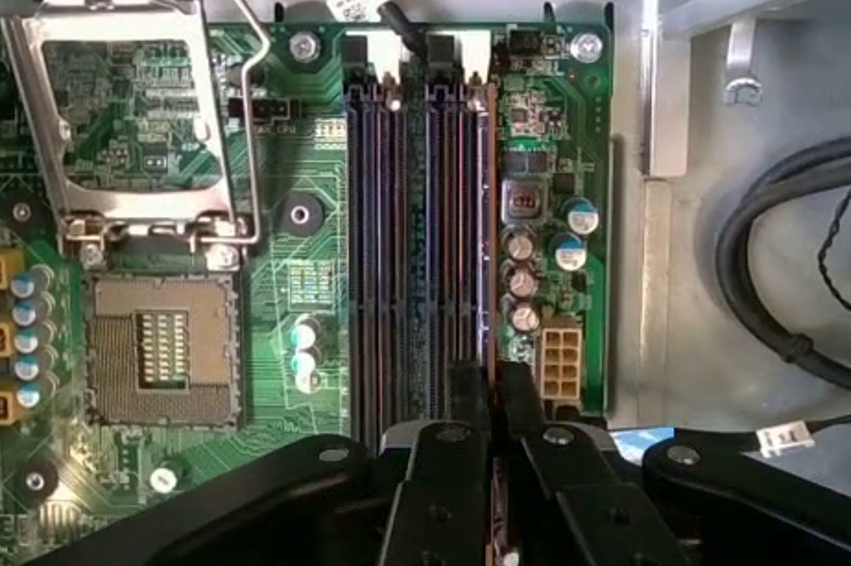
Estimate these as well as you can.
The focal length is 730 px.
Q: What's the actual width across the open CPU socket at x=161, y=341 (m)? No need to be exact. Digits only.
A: 0.04
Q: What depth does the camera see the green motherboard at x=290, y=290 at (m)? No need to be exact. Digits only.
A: 0.19
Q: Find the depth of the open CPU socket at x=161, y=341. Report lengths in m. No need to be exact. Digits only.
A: 0.19
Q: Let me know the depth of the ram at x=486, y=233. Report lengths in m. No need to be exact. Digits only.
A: 0.18
